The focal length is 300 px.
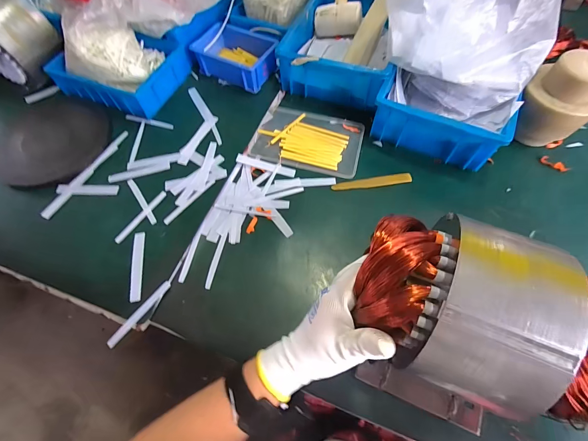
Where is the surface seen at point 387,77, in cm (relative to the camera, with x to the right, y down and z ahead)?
(14.7, -22.4, 46.5)

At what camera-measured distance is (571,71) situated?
0.417 metres

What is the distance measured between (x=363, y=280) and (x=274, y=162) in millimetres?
293

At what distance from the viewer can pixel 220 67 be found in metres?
0.564

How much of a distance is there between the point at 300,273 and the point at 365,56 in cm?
41.7

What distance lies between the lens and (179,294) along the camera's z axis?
396 millimetres

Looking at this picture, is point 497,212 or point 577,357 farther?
point 497,212

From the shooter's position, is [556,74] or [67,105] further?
[67,105]

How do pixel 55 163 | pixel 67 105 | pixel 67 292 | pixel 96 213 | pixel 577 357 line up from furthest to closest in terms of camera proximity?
pixel 67 105 → pixel 55 163 → pixel 96 213 → pixel 67 292 → pixel 577 357

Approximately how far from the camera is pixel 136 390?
1.048m

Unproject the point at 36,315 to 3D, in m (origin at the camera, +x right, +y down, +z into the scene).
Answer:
(-1.042, 0.384, 1.202)

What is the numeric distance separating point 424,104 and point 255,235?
1.170 ft

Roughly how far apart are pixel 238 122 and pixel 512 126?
426 millimetres

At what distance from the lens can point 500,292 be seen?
207 mm

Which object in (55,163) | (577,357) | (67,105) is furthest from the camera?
(67,105)

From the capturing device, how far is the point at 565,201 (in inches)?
18.18

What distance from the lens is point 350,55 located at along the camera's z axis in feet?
1.742

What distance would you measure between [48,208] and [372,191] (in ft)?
1.651

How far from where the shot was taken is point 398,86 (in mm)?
494

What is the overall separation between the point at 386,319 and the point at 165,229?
330 millimetres

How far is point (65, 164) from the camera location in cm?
50.2

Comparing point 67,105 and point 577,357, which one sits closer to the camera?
point 577,357

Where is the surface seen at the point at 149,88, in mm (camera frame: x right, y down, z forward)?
(-245, -224, 503)
